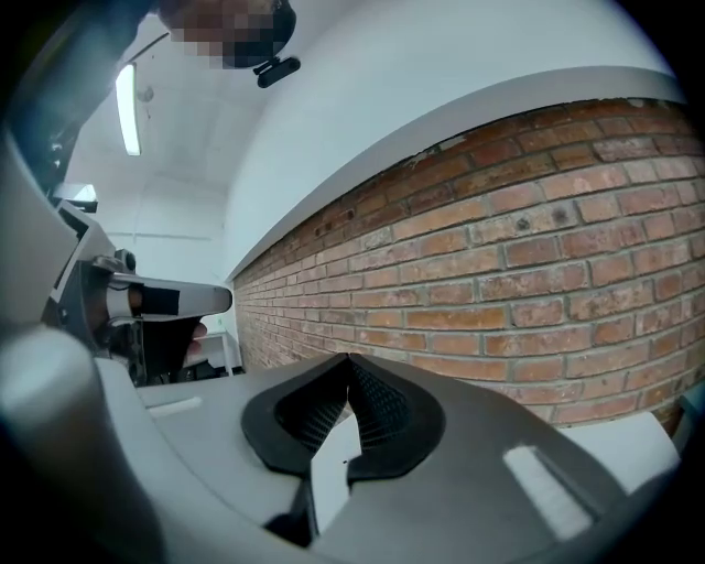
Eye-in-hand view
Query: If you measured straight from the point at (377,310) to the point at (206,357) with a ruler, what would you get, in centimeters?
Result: 261.8 cm.
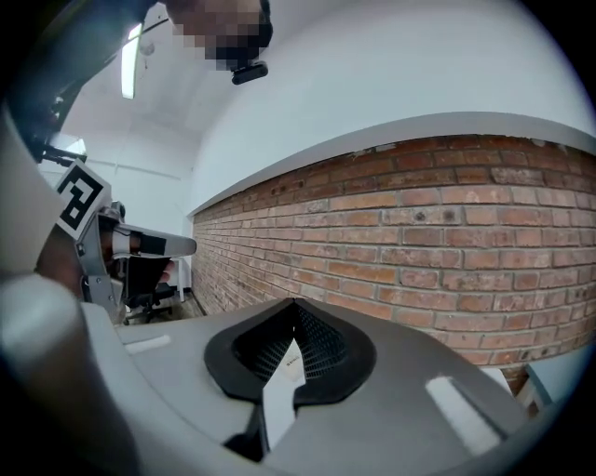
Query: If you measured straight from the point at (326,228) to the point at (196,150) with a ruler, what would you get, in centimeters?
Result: 315.1 cm.
